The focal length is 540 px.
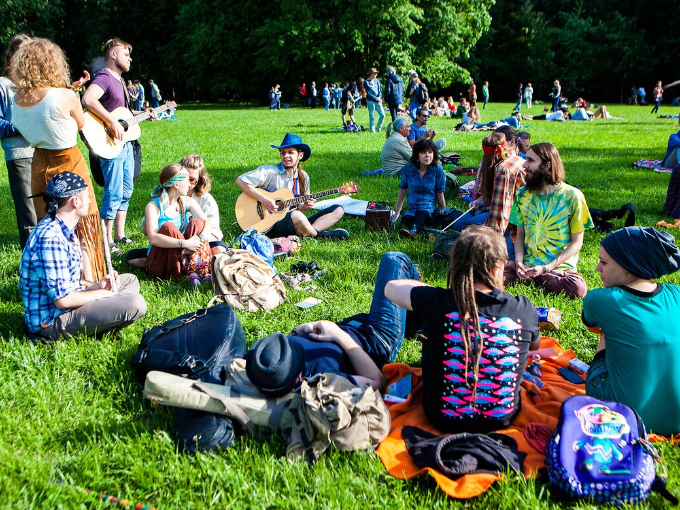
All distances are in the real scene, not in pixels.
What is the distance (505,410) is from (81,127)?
13.4 ft

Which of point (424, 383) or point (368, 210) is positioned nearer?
point (424, 383)

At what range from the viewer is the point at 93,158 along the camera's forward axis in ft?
19.5

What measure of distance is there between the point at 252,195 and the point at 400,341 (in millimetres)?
3614

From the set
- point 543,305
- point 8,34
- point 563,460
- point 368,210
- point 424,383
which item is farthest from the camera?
point 8,34

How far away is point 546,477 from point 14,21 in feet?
145

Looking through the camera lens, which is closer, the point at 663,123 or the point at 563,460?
the point at 563,460

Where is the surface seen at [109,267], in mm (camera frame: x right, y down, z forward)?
(-1854, 97, 4310)

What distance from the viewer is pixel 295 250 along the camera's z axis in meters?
6.10

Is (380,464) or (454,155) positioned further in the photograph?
(454,155)

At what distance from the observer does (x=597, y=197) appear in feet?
28.0

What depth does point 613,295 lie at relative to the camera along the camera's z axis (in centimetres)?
289

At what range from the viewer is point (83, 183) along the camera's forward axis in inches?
145

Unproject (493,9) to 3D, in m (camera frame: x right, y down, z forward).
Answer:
(13.06, -20.94, 46.46)

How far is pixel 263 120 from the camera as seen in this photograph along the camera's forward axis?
23619 mm

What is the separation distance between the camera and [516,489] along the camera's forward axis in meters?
2.53

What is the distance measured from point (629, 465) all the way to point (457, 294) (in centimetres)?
106

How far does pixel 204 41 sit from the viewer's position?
1452 inches

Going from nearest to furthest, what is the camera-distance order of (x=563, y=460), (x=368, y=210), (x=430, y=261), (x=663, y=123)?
(x=563, y=460), (x=430, y=261), (x=368, y=210), (x=663, y=123)

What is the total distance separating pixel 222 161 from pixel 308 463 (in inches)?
412

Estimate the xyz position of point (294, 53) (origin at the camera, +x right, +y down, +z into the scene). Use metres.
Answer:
(-3.01, -13.30, 35.70)

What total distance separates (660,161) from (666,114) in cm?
1562

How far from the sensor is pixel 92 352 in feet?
12.1
